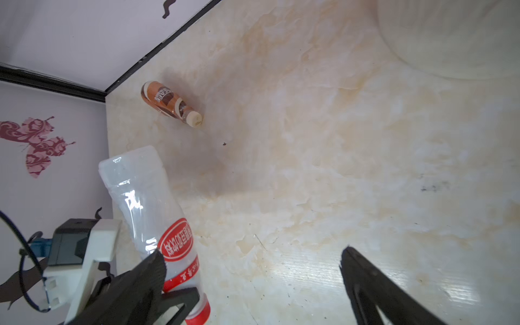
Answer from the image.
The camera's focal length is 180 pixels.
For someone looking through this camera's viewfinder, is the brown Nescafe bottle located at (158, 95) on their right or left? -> left
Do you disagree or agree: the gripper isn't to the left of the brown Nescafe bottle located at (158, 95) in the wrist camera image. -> agree
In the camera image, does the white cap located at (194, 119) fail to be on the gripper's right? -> yes
